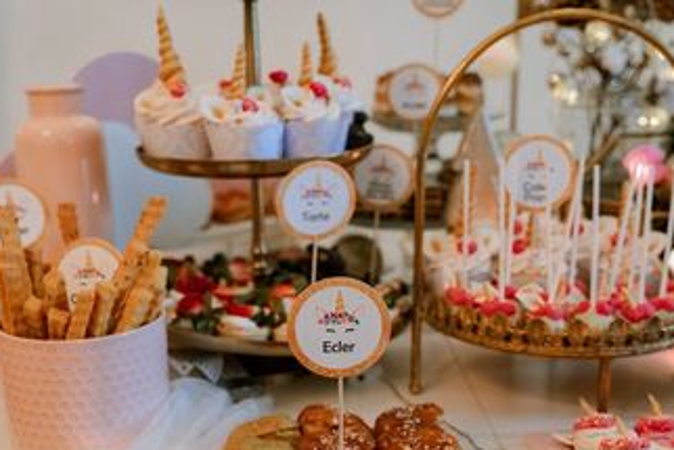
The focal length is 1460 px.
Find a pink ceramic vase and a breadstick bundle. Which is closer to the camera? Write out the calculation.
Pink ceramic vase: pixel (65, 162), depth ≈ 155.8 cm
Breadstick bundle: pixel (91, 306), depth ≈ 127.7 cm
Compare the depths: 127.7 < 155.8
Closer to the camera: breadstick bundle
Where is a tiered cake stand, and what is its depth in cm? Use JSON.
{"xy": [536, 331], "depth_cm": 141.6}
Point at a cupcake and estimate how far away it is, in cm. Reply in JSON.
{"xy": [170, 107], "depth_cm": 152.4}
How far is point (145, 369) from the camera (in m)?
1.323
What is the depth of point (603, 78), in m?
1.842
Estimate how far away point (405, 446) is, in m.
1.301
